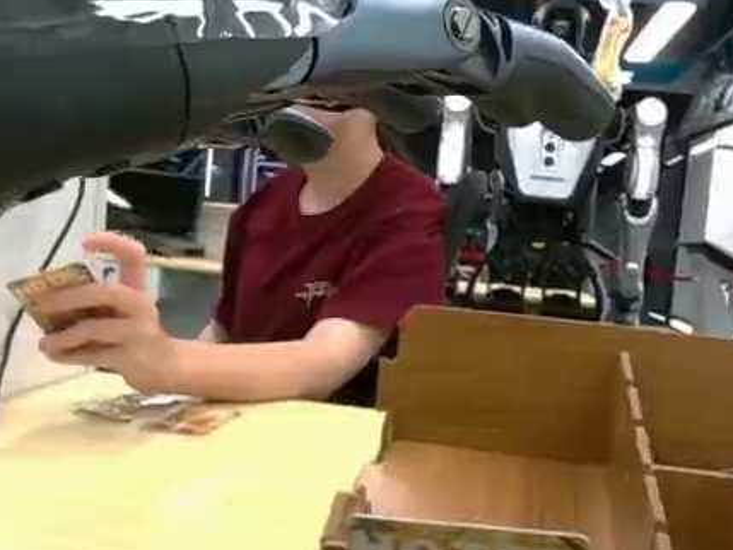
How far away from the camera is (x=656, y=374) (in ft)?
0.96

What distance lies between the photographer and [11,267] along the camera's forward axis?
1.906 ft

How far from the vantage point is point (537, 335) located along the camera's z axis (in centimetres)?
29.8

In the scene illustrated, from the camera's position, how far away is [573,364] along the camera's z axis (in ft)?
0.98

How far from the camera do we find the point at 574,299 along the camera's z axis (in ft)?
6.96
